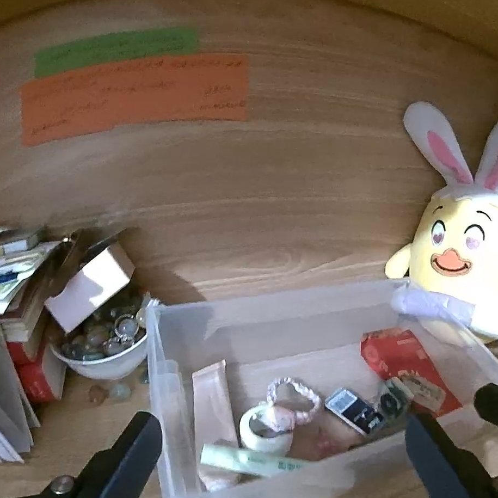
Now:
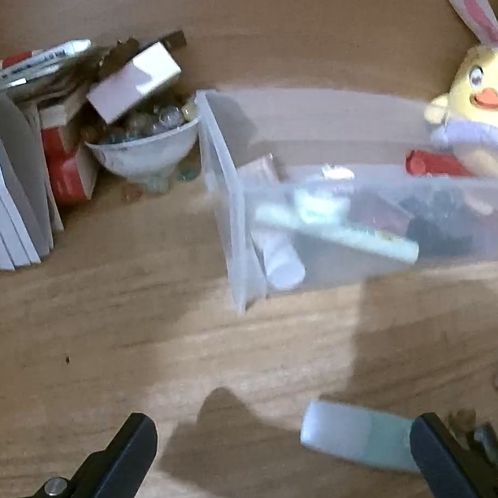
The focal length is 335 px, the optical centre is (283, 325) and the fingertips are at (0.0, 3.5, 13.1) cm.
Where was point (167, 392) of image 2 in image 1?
out of view
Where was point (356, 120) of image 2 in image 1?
[308, 314]
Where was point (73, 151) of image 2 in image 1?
[39, 356]
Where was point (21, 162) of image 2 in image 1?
out of view
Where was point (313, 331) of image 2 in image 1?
out of view
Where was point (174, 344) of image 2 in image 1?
out of view
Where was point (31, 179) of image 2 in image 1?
[4, 393]
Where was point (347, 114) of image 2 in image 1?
[299, 310]
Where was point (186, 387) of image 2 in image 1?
out of view
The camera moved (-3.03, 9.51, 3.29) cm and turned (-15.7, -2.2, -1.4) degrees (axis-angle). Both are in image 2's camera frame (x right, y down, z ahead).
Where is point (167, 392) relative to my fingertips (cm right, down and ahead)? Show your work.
In image 1: out of view, so can't triangulate
Depth by eye: about 15.3 cm
Right of the camera: about -5.6 cm
Down from the camera: about 3.2 cm
From the fingertips = (right, down, depth) - fingertips = (-5.6, 3.2, 15.3) - (0.0, 3.5, 13.1) = (-5.6, -0.3, 2.2) cm
If I closed now, would that point be between the fingertips? no
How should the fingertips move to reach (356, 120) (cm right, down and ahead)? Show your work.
In image 1: (308, 314)
Lens distortion: too large to triangulate
Depth by eye: about 25.9 cm
Right of the camera: about 6.6 cm
Down from the camera: about -18.8 cm
From the fingertips = (right, down, depth) - fingertips = (6.6, -18.8, 25.9) - (0.0, 3.5, 13.1) = (6.6, -22.3, 12.8) cm
If I closed now, would that point be between the fingertips? no
